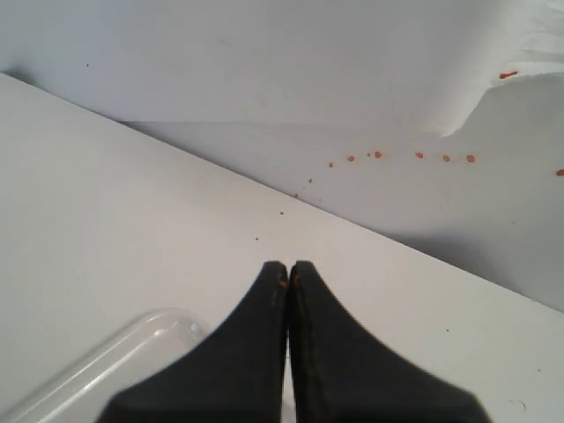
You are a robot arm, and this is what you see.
- estimated depth of the spot at pixel (434, 261): 18.6 inches
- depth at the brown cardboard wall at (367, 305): No brown cardboard wall in view
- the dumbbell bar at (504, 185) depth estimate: No dumbbell bar in this image
- the spot at pixel (432, 258) depth estimate: 18.7 inches
- the back wall at (396, 156) range from camera: 16.9 inches
